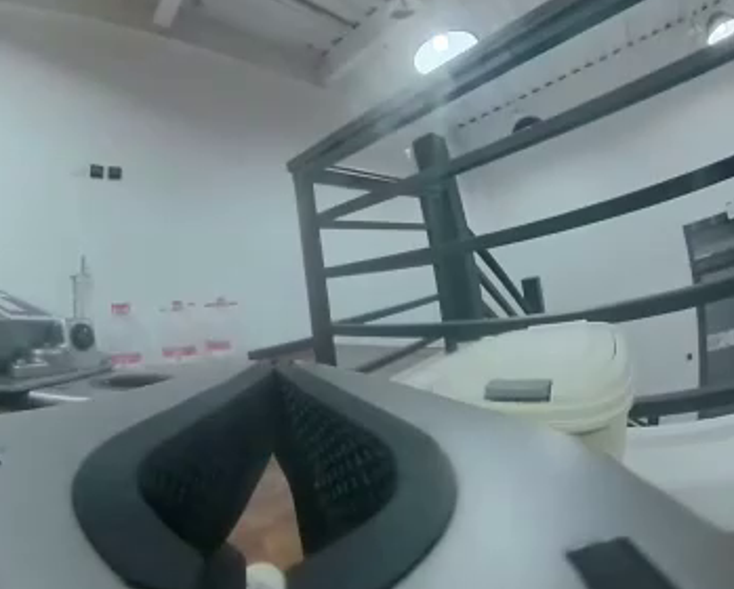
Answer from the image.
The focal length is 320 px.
> Measure how much further back the point at (474, 205) is relative to the point at (249, 263). Use m. Answer in JSON.
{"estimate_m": 3.40}
> how far away is the point at (127, 64) from the camera in this shot
Use m. Answer in JSON.
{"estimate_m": 1.51}
> quick q: the bin near (533, 386) farther from cam than the point at (156, 139)? Answer in JSON.
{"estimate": false}
> Can you estimate how far the point at (348, 150) is from the bin near (533, 386), in m? Answer in JSON.
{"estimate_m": 0.83}
> Determine whether the point at (196, 343) or the point at (348, 150) is closer to the camera. Answer in JSON.
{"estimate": "point at (348, 150)"}
> What's the z-distance of the point at (116, 89) from the camera, in m? Answer in JSON.
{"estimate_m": 1.49}
> Quick check: how far is the point at (127, 64) from the point at (156, 139), in m? Answer in JSON.
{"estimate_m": 0.72}
